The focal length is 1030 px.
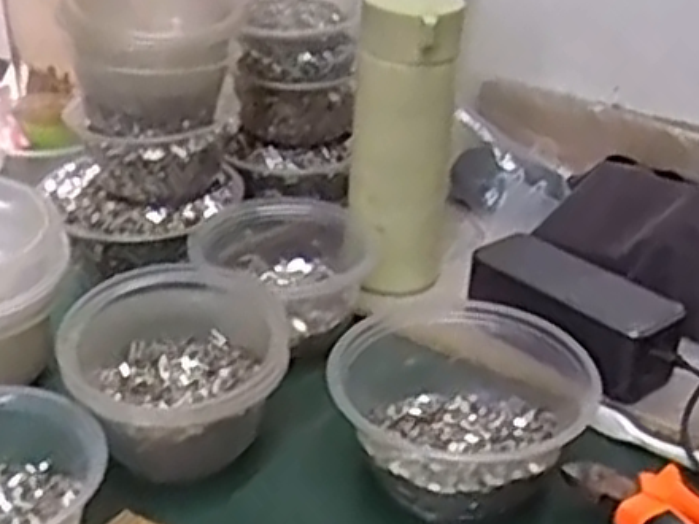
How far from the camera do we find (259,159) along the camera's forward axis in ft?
2.421

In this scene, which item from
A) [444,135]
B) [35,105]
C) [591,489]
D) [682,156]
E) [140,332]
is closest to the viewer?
[591,489]

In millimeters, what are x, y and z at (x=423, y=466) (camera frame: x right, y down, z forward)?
(36, 100, 504)

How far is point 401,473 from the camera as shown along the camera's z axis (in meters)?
0.508

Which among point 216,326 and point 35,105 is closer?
point 216,326

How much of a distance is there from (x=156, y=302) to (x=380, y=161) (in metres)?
0.173

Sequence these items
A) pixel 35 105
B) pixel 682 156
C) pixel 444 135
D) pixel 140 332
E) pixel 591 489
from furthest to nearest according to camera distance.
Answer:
pixel 35 105, pixel 682 156, pixel 444 135, pixel 140 332, pixel 591 489

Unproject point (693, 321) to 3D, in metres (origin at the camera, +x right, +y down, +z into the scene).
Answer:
(0.215, 0.037, 0.643)

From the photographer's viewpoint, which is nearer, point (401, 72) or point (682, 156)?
point (401, 72)

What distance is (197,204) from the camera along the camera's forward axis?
667 mm

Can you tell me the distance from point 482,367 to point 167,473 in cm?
20.2

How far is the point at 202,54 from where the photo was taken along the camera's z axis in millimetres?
637

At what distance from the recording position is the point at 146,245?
0.648 meters

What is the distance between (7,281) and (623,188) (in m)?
0.411

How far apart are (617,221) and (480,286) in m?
0.137

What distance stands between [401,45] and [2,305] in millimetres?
272

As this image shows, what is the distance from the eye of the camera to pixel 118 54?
622 millimetres

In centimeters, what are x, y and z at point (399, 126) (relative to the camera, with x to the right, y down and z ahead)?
(3.1, -8.5, 64.2)

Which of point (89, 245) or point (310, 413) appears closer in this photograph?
point (310, 413)

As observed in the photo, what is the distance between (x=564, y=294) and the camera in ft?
1.972

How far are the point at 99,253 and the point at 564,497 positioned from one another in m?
0.328

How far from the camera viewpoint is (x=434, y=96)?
0.631 m

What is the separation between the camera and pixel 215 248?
2.184 feet
